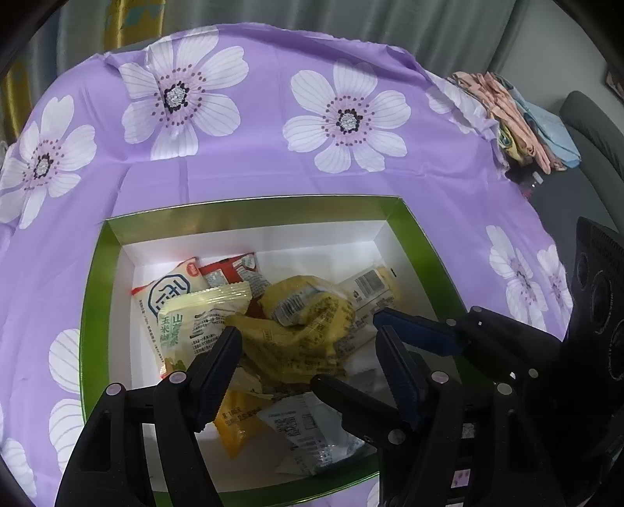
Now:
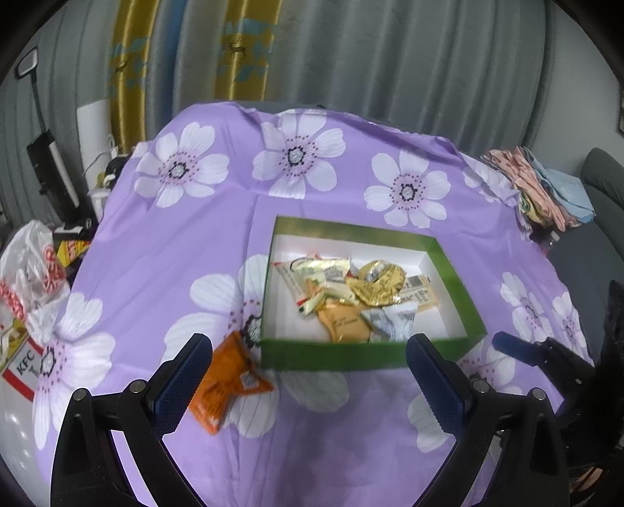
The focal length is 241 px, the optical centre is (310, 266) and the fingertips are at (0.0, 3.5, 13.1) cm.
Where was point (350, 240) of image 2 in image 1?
[251, 226]
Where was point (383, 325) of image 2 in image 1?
[306, 445]
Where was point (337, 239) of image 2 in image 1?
[227, 228]
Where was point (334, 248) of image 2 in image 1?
[224, 240]
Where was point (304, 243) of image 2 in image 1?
[172, 246]
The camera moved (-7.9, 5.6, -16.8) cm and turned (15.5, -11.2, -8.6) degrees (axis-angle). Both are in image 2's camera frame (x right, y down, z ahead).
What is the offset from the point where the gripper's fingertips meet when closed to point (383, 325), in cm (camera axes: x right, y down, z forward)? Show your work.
In image 1: (306, 445)
Lens distortion: too large to triangulate
Depth ≈ 24.1 cm
Right of the camera ≈ 7.8 cm
Down from the camera ≈ 6.3 cm
From the fingertips = (right, down, depth) − fingertips = (7.8, 6.3, 24.1) − (0.0, 3.5, 13.1) = (7.8, 2.8, 11.0) cm
Would closing now pinch that exact spot? no
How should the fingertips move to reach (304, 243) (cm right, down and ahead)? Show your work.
In image 1: (172, 246)
Lens distortion: too large to triangulate
Depth ≈ 37.5 cm
Right of the camera = (x − centre x) × depth / focal length = (304 − 310) × 37.5 / 241 = -0.9 cm
Down from the camera = (y − centre y) × depth / focal length = (243 − 266) × 37.5 / 241 = -3.6 cm
From the fingertips = (right, down, depth) − fingertips = (-0.9, -3.6, 37.5) − (0.0, 3.5, 13.1) = (-0.9, -7.1, 24.4) cm
Would closing now pinch that exact spot? no
